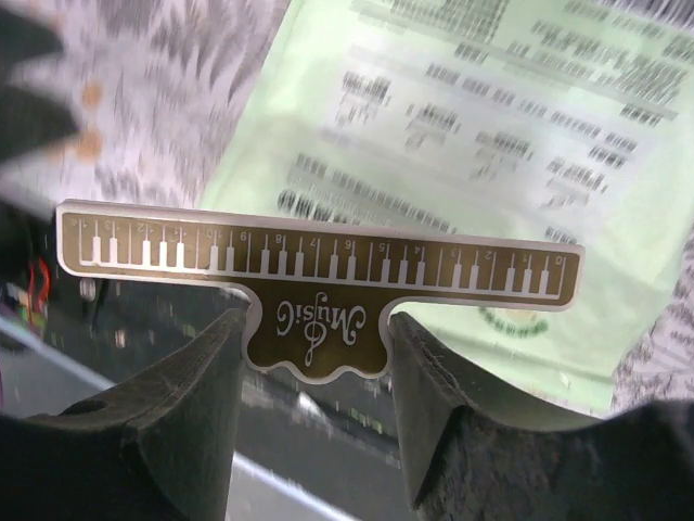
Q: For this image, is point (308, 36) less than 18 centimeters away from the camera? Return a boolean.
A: False
